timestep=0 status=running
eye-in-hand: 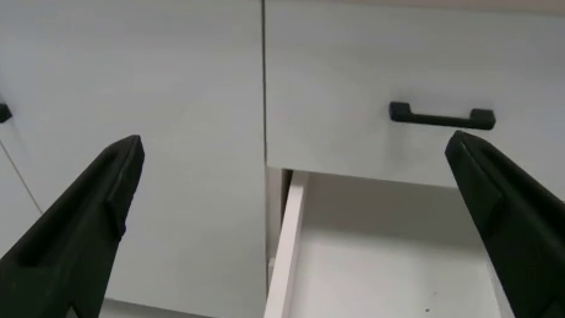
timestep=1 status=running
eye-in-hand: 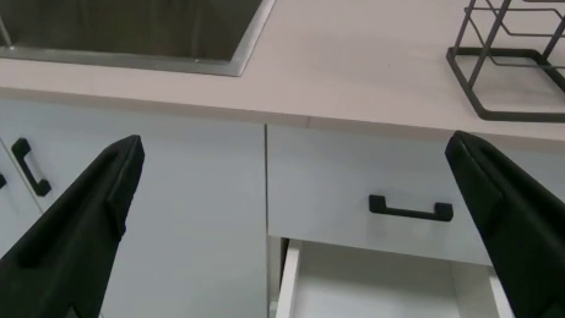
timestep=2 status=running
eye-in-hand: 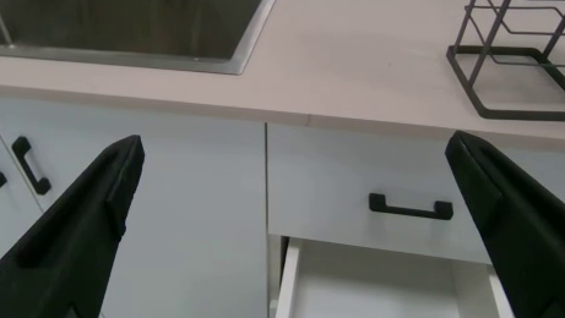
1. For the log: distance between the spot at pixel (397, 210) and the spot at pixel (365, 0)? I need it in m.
0.388 metres
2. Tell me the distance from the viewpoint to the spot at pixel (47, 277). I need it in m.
0.075 metres
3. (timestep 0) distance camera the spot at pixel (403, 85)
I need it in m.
0.404 metres
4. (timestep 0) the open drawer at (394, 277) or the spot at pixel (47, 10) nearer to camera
The spot at pixel (47, 10)
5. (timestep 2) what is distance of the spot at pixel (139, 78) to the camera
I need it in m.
0.473 metres
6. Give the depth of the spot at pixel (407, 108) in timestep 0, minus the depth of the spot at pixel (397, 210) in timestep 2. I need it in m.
-0.076 metres
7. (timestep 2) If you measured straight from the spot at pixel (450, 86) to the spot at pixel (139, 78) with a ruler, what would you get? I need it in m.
0.364 metres
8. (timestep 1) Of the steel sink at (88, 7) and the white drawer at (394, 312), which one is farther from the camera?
The steel sink
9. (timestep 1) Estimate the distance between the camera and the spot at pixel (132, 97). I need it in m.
0.444 metres
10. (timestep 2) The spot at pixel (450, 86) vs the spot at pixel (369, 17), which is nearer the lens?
The spot at pixel (450, 86)
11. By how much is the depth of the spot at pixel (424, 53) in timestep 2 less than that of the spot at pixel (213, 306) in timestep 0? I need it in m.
0.179 metres
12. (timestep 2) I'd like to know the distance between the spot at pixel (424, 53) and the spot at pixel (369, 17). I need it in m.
0.132 metres
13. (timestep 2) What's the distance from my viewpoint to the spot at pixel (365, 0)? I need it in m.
0.692 metres
